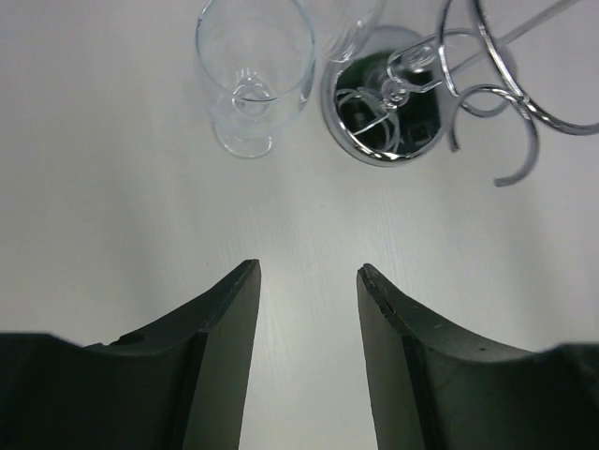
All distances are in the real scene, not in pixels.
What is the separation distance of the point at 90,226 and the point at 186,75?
17.7 centimetres

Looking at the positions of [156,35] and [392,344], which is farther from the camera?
[156,35]

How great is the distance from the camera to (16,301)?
34.8cm

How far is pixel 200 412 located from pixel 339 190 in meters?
0.337

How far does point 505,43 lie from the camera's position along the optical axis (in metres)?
0.422

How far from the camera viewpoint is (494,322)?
1.428 ft

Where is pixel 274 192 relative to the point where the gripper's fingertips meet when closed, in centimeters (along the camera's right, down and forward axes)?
(-3.2, -5.4, 23.6)

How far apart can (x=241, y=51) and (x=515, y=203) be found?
1.169 feet

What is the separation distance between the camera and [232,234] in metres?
0.379

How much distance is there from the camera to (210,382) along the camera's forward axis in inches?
3.15

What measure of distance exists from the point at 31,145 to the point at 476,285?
0.493 meters

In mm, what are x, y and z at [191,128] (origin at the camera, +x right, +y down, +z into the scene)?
(-114, -97, 368)

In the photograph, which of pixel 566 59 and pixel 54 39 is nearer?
pixel 54 39

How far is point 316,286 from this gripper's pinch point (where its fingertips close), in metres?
0.252

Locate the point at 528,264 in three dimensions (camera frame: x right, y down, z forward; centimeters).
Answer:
(27.2, 4.7, 43.9)

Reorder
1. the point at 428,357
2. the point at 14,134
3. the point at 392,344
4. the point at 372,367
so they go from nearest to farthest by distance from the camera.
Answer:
the point at 428,357 < the point at 392,344 < the point at 372,367 < the point at 14,134

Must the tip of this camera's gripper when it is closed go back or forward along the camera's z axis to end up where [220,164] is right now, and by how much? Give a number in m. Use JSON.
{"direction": "forward", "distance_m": 0.225}

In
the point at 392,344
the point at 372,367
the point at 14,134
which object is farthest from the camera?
the point at 14,134

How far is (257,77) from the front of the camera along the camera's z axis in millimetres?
376

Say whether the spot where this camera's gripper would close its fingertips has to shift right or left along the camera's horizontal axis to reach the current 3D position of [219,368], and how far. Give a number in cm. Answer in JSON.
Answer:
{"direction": "left", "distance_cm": 2.1}

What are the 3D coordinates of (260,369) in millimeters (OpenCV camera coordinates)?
(-47, 154, 391)

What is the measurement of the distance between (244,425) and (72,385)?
1.326 ft

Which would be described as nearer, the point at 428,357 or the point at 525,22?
the point at 428,357

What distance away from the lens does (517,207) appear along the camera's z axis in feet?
1.423

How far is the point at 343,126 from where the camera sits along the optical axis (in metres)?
0.382

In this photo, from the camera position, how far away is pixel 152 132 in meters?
0.361

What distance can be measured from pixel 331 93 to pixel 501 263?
0.281 meters
